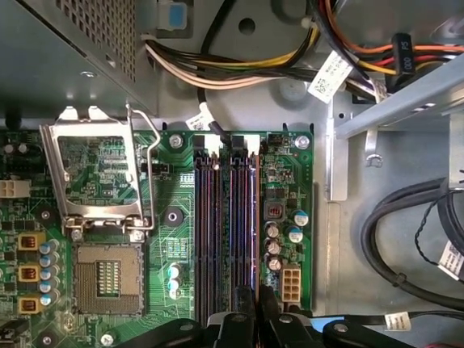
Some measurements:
width check, the open CPU socket vs 3 inches: is it wider
=> nope
how far is it the ram @ (255, 234) to the open CPU socket @ (107, 278)
=> about 3.6 inches
